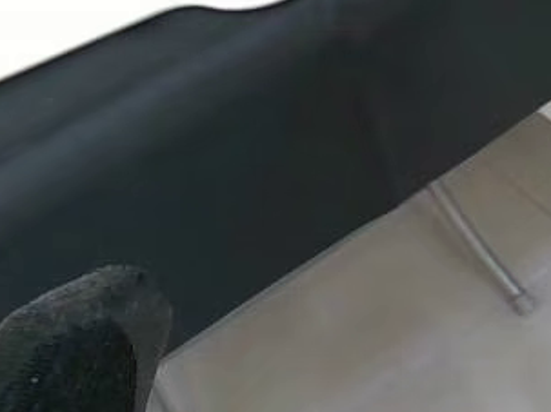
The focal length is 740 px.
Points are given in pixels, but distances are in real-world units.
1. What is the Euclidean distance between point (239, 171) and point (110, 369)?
Roughly 19 centimetres.
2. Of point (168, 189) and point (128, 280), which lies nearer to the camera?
Point (128, 280).
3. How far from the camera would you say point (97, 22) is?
Roughly 25 centimetres.
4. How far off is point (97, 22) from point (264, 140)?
Roughly 7 centimetres.
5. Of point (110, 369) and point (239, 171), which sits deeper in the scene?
Point (239, 171).
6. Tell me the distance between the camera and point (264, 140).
Roughly 27 centimetres.
